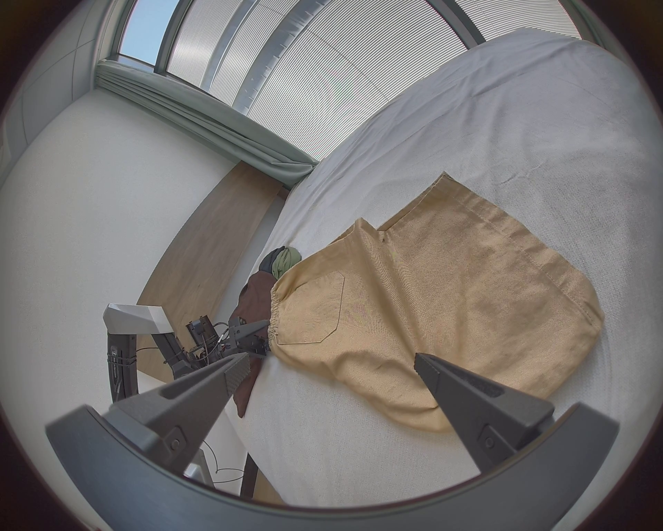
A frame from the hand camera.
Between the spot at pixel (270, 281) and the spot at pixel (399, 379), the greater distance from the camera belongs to the spot at pixel (270, 281).
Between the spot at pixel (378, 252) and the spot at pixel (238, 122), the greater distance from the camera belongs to the spot at pixel (238, 122).
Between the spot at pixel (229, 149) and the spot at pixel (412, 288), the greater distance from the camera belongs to the spot at pixel (229, 149).
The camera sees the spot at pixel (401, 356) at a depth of 6 inches.
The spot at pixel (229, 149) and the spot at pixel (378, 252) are 54 inches apart.
